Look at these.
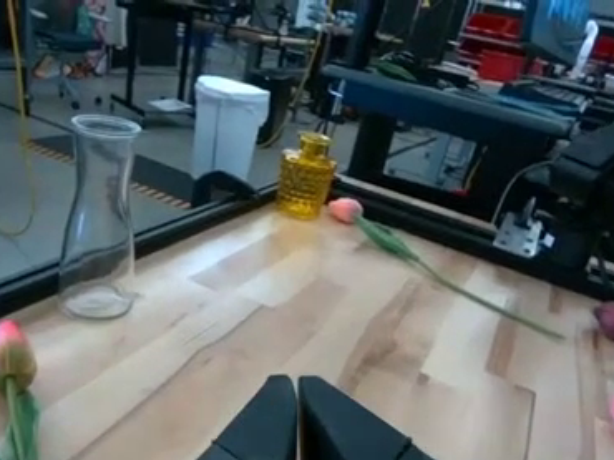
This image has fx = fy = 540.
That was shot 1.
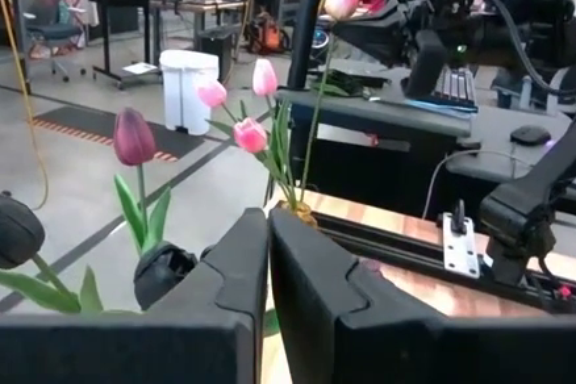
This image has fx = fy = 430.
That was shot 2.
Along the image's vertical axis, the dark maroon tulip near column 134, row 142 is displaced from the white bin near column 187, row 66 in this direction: down.
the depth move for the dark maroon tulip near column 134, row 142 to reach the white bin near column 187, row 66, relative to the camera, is farther
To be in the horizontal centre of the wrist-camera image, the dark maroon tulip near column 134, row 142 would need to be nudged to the right.
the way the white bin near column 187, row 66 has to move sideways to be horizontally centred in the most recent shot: right.
